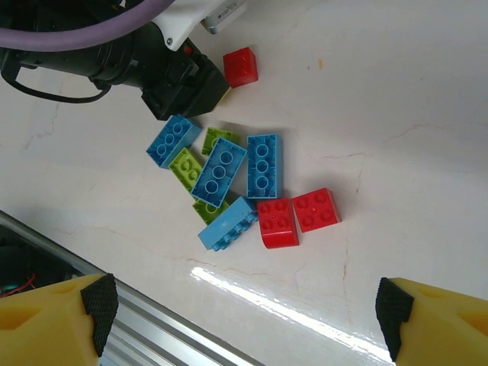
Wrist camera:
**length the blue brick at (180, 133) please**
6.3 cm

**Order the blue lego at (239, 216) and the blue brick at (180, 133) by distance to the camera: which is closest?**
The blue lego

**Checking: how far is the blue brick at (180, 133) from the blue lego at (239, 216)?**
12.3 cm

